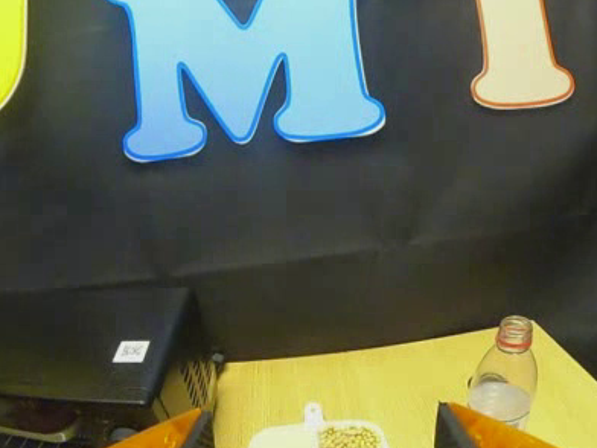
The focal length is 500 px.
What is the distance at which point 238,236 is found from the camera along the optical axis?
62.6 centimetres

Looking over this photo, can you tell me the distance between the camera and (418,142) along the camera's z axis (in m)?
0.599

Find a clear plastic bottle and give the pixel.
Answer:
(507, 375)

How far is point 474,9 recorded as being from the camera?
54.9 centimetres

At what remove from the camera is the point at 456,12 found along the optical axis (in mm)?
550

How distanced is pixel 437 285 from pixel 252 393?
31.3 cm

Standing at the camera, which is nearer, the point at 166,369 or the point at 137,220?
the point at 166,369

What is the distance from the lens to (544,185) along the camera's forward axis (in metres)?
0.623

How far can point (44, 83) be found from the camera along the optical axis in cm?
54.4

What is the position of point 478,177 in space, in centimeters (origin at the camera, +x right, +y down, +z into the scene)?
(24.1, -7.0, 61.7)

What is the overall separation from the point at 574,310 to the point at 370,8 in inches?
23.54

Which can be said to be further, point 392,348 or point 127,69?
point 392,348

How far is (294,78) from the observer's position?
0.565 m

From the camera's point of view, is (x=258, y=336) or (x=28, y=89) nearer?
(x=28, y=89)

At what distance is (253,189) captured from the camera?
0.609 meters

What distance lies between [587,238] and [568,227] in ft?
0.135

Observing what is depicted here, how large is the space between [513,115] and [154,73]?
1.542 ft

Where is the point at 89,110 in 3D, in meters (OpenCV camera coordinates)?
(-0.266, -0.161, 0.561)
